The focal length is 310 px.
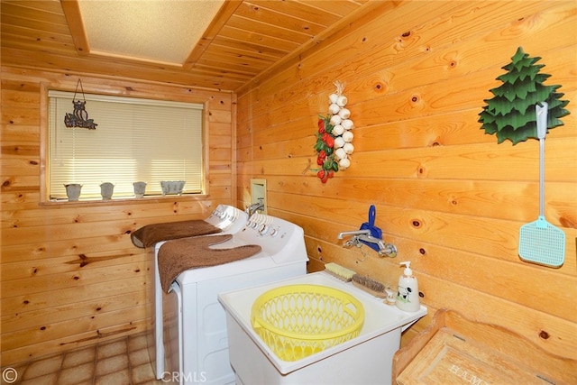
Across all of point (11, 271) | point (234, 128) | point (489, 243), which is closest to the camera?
point (489, 243)

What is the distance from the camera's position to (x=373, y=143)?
1439 mm

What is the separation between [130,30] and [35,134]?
3.84 ft

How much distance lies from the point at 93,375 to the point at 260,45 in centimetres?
238

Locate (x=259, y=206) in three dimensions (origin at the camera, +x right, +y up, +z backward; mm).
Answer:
(-220, -101, -2330)

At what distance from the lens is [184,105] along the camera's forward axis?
8.87ft

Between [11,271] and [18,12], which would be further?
[11,271]

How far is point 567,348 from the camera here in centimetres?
85

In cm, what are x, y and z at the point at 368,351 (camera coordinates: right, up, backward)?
(28, -55, -107)

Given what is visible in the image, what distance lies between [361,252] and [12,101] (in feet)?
8.20

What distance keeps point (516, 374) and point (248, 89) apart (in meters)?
2.46

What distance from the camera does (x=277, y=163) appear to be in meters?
2.23

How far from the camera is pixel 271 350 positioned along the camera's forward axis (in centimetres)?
97

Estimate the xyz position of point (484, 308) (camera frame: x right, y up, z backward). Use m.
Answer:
(0.65, -0.39, -1.03)

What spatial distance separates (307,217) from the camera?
1.92 metres

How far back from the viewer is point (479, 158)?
1.03 meters

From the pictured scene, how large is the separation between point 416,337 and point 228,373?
967mm

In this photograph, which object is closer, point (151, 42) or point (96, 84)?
point (151, 42)

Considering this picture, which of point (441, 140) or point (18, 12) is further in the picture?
point (18, 12)

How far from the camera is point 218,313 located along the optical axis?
149 centimetres

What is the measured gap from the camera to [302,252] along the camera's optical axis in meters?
1.72

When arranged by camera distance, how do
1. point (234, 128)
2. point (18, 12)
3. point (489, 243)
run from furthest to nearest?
point (234, 128)
point (18, 12)
point (489, 243)

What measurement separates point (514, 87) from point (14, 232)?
9.55ft
